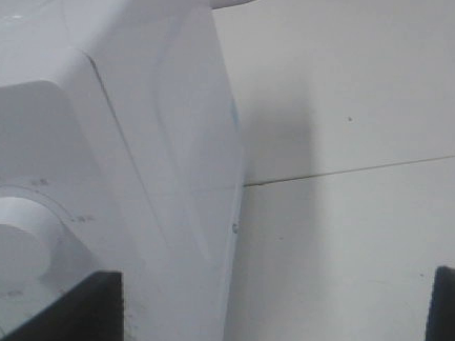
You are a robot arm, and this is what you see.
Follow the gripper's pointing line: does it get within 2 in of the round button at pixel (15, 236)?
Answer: No.
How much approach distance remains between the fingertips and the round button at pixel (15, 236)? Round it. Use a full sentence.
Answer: The fingertips would draw level with the round button at pixel (15, 236) after a forward move of 10 cm.
